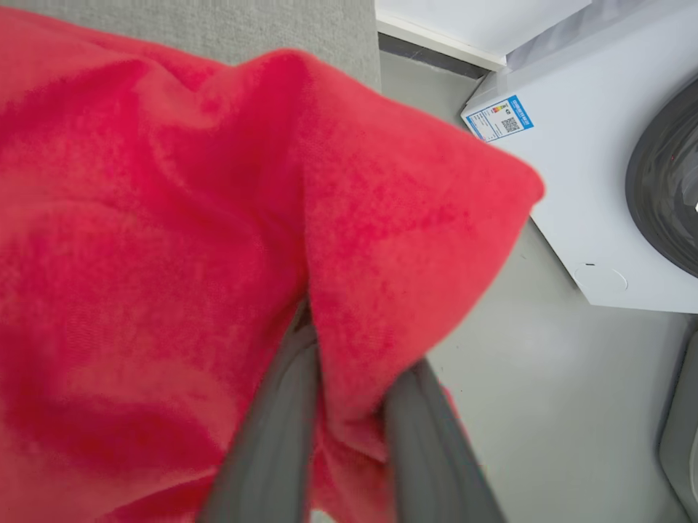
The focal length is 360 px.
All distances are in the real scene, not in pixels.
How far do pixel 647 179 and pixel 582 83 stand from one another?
0.178 m

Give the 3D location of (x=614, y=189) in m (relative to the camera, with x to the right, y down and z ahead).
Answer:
(0.437, -0.119, 0.579)

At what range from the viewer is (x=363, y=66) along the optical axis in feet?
0.638

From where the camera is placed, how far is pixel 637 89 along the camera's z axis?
0.486 meters

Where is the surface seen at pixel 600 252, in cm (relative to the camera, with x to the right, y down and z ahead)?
(44.6, -1.7, 62.6)

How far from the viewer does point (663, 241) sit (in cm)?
56.2

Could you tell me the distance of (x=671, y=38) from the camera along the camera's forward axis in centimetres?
42.6

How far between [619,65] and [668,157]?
0.496ft

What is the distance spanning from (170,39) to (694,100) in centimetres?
61.5

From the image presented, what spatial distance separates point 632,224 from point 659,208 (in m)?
0.048

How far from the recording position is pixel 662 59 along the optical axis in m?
0.446

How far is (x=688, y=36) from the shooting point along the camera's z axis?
16.32 inches

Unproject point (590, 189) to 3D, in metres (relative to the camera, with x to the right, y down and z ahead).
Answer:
(0.410, -0.123, 0.598)

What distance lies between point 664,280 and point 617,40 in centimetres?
40.3

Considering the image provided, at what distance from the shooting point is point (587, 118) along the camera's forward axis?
0.551 m

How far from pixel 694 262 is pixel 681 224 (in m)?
0.075

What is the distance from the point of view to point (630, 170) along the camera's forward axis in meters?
0.547

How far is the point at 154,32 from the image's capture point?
13.0 cm
